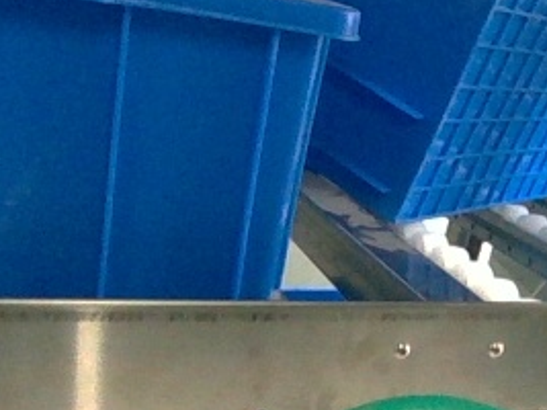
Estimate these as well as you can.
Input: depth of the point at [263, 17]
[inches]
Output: 14.5 in
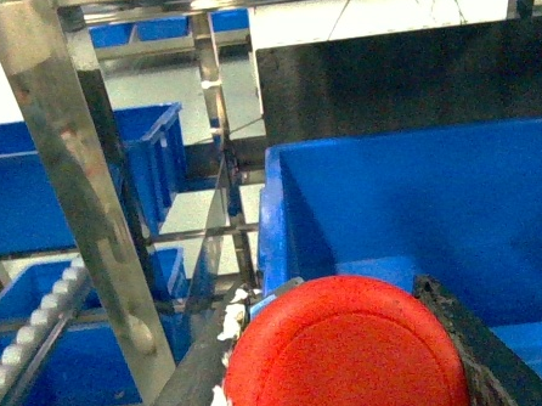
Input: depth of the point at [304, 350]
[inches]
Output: 2.7 in
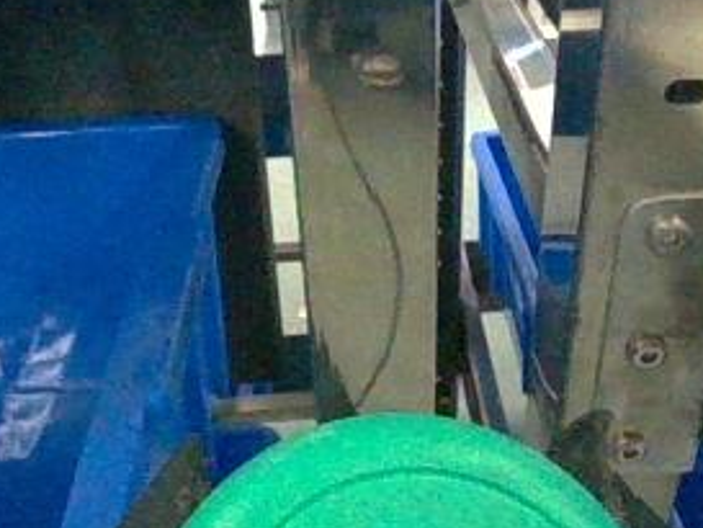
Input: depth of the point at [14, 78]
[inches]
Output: 19.5 in
